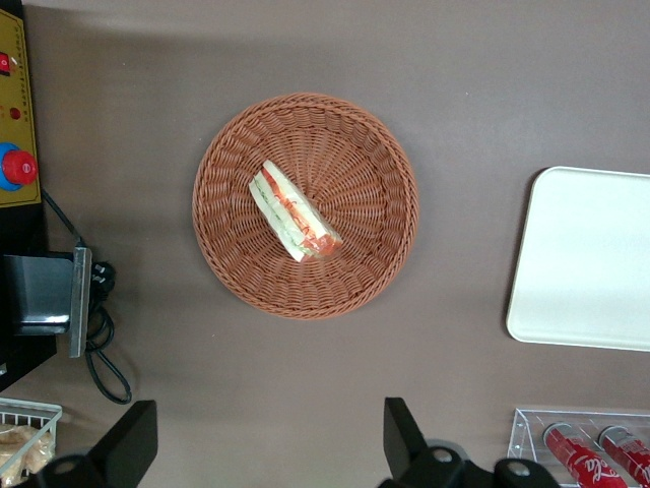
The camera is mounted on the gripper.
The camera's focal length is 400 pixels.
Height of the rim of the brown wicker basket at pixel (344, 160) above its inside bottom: 4.2 cm
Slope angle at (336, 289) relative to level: 46°
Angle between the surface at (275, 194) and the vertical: 43°
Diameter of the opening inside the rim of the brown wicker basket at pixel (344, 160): 27.7 cm
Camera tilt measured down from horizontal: 79°
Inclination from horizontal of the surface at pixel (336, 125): 63°
